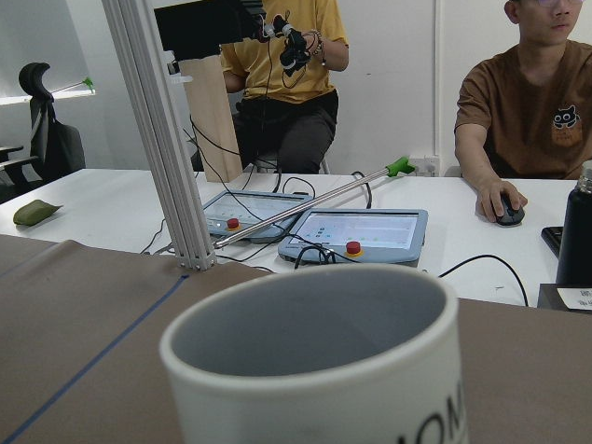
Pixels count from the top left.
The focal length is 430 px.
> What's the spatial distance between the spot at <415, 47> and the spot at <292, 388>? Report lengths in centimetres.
~241.8 centimetres
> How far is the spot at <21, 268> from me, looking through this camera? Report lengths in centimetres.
~85.7 centimetres
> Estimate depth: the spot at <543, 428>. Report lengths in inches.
~15.8 inches
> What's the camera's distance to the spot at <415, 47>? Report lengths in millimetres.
~2233 millimetres
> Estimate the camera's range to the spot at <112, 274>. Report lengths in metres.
~0.781 metres
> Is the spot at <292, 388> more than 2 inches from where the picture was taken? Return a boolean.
true
